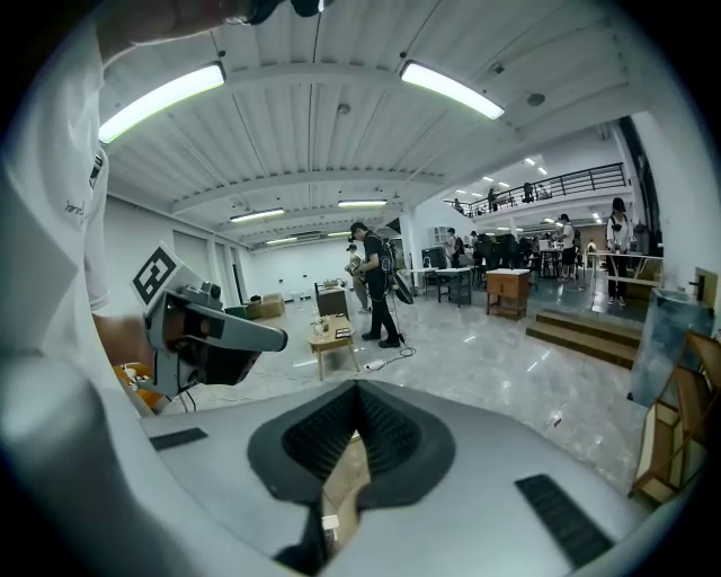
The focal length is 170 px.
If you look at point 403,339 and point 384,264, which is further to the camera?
point 403,339

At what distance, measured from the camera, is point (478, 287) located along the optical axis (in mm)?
3319

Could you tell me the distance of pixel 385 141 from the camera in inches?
76.25

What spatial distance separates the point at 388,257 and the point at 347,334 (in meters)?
0.999

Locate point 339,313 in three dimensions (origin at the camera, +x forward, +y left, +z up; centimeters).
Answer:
(261.7, 31.3, -30.9)

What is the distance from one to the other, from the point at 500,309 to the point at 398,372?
87.79 inches

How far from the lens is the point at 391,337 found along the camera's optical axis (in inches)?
85.86

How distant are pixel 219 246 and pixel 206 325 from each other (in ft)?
19.669

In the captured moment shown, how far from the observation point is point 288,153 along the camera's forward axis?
187.8cm

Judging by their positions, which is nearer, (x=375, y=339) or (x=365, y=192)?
(x=375, y=339)

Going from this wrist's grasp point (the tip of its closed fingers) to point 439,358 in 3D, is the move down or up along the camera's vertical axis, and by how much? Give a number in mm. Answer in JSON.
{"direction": "down", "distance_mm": 657}

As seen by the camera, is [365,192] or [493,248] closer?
[493,248]

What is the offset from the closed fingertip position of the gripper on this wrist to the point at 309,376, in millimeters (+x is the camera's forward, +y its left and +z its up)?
(1621, 548, -859)

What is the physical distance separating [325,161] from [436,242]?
3.877m

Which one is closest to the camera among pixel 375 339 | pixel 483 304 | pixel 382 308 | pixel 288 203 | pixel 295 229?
pixel 382 308

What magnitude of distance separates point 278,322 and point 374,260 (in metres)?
3.266

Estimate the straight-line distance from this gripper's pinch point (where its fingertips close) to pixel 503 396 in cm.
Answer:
161.0

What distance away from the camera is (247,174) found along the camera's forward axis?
6.722ft

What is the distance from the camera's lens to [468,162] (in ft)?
7.841

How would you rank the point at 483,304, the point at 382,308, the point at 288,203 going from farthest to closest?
the point at 288,203, the point at 483,304, the point at 382,308

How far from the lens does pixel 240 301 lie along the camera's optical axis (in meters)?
4.942

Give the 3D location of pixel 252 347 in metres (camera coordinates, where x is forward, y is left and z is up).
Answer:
(0.147, 0.105, -0.053)

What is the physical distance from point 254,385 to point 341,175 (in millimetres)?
3351

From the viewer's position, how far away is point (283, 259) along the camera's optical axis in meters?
5.105

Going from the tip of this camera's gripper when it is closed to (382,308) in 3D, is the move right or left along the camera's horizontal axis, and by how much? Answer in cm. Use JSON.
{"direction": "right", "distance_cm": 29.4}

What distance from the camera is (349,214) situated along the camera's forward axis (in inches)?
188.81

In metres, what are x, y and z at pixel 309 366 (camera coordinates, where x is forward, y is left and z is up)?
(1.941, 0.616, -0.887)
